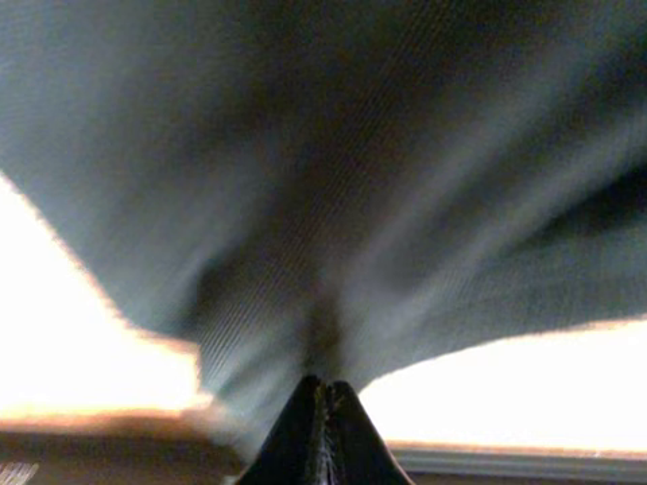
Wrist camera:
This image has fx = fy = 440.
How far is the surface at (31, 314) from the surface at (421, 371)? (in centimeters) Number only.

11.1

Give me the depth of the surface at (100, 381). (in centimeters) Number only.

15.1

For my depth test, please say which of the surface at (285, 430) and the surface at (31, 314) is the farther object.

surface at (31, 314)

